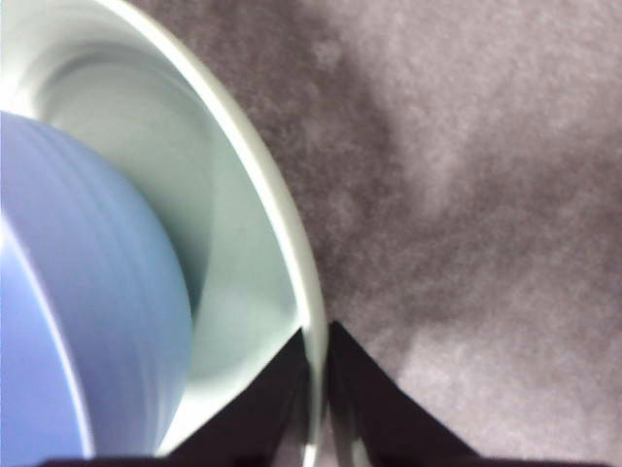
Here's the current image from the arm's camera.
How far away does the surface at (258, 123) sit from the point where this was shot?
Around 5.2 inches.
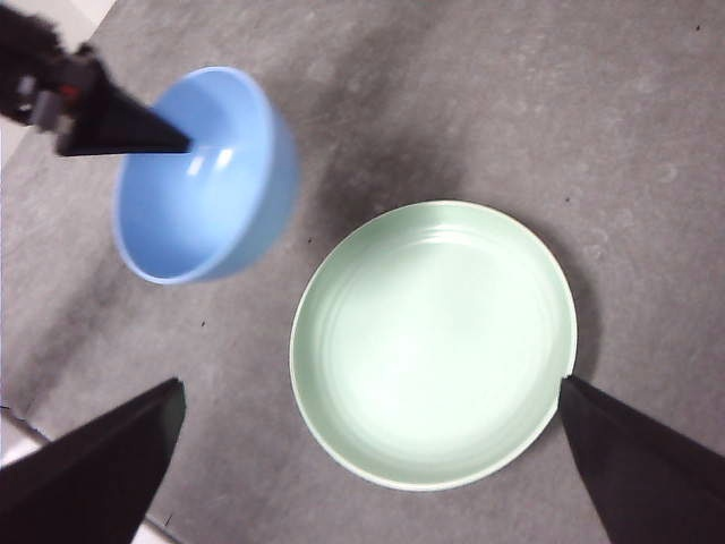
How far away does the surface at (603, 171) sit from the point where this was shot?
Around 14.3 inches.
